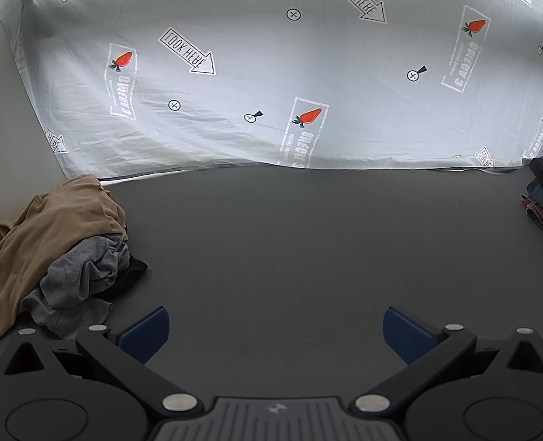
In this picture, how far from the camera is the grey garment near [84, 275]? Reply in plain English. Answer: Estimated at 0.44m.
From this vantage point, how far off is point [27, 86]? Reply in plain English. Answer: It's 0.65m away.
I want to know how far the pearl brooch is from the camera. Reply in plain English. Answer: I can't find the pearl brooch in this picture.
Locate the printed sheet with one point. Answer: [276, 57]
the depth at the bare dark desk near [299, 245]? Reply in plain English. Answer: Somewhere near 0.61m.
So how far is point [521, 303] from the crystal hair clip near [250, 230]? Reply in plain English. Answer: I don't see the crystal hair clip anywhere in the frame.
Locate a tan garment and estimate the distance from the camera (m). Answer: [45, 228], 0.48m
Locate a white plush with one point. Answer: I can't tell, because I don't see any white plush.
